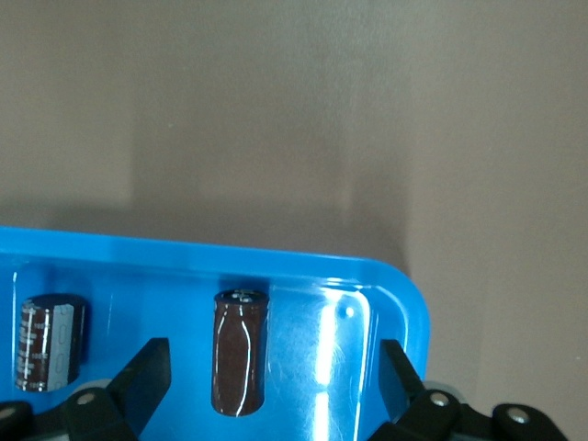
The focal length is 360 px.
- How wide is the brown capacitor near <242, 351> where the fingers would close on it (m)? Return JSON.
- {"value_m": 0.027}
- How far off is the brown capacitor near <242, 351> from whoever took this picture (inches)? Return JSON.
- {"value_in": 7.2}
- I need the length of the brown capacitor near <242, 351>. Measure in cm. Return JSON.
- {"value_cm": 6.6}
